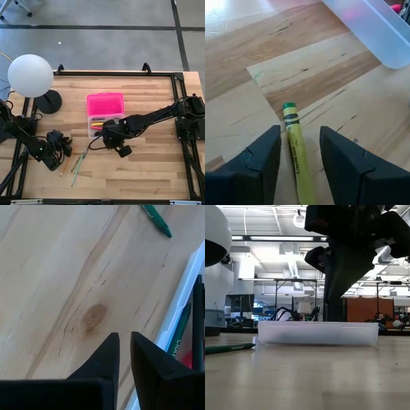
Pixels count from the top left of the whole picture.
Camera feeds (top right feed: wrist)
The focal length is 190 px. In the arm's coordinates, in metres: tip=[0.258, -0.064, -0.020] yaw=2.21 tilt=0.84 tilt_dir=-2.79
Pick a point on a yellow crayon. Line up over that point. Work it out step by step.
Yellow crayon: at (295, 145)
Where the gripper would land: (301, 136)
Offset right in the picture ≈ -0.005 m
Offset up in the picture ≈ -0.007 m
Picture right, in the arm's axes = (cos(yaw), sin(yaw)) = (cos(2.21), sin(2.21)) = (-0.597, 0.803)
Picture up, in the arm's axes = (-sin(yaw), cos(yaw)) = (-0.803, -0.597)
Move = offset right * picture right + offset up * picture up = -0.005 * (-0.597, 0.803) + (-0.007) * (-0.803, -0.597) = (0.009, 0.000) m
Target = tip + move = (0.258, -0.064) + (0.009, 0.000) = (0.267, -0.064) m
Distance to move = sqrt(0.009^2 + 0.000^2) = 0.009 m
Lined up before moving (within 0.02 m)? 0.009 < 0.02, so yes
